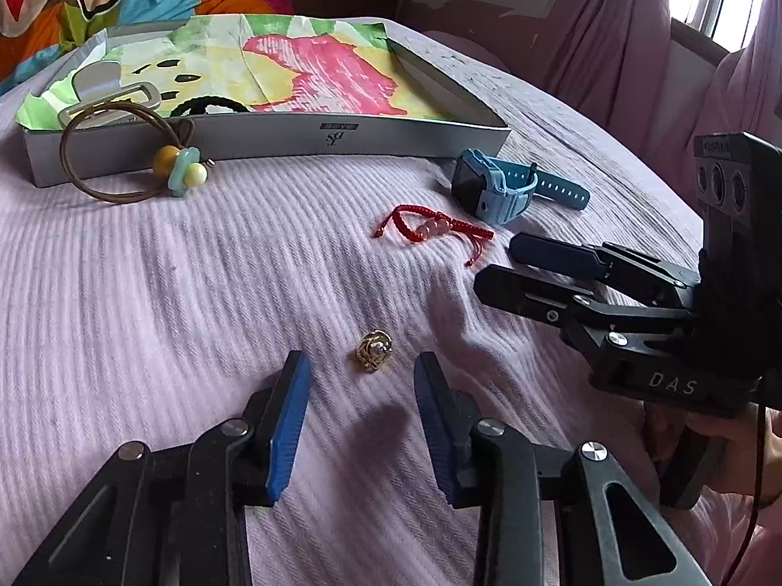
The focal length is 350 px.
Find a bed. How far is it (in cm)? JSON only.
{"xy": [80, 303], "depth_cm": 9.5}
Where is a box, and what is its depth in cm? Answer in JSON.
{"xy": [275, 143], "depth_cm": 18.3}
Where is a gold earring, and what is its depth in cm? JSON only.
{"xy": [372, 359], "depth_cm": 12.7}
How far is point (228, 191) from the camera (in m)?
0.159
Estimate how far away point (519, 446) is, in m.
0.066
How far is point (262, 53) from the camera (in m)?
0.305
